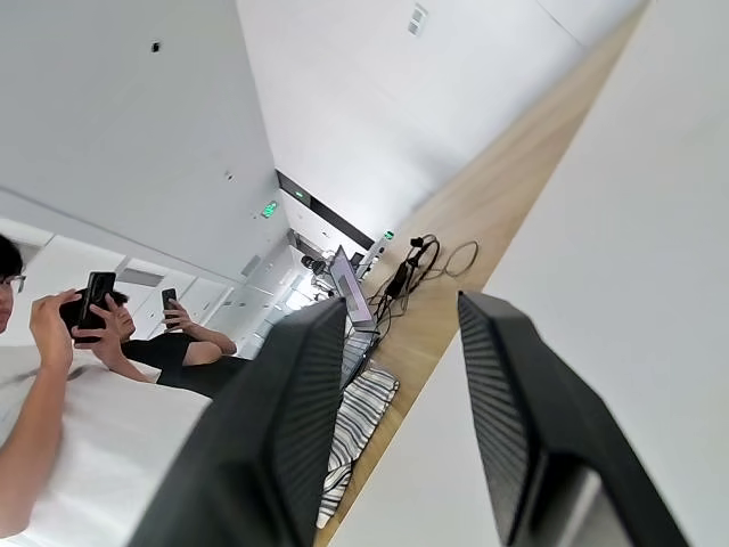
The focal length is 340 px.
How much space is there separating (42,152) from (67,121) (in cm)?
15.5

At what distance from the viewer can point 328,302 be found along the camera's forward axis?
0.095 meters

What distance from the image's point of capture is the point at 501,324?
74 millimetres

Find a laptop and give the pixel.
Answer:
(354, 299)

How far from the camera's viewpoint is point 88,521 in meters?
0.575

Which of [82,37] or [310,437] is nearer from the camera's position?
[310,437]

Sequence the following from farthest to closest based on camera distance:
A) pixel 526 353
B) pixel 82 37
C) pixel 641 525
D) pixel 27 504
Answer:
pixel 82 37
pixel 27 504
pixel 526 353
pixel 641 525

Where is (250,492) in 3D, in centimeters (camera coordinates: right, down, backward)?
(-1.9, 3.1, -5.2)

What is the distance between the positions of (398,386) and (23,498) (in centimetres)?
62.6

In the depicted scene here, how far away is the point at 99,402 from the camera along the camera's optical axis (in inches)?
27.37

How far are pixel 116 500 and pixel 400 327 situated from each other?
0.623 meters

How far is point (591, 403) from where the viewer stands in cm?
6.0

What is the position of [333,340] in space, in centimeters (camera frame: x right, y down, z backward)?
(-1.1, 1.2, -8.6)

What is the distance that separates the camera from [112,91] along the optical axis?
1440mm

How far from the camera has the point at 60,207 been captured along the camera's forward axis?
1.576 m

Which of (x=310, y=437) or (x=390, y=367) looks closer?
(x=310, y=437)

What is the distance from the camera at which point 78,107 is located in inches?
53.36

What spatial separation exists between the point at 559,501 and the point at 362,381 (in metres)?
0.667
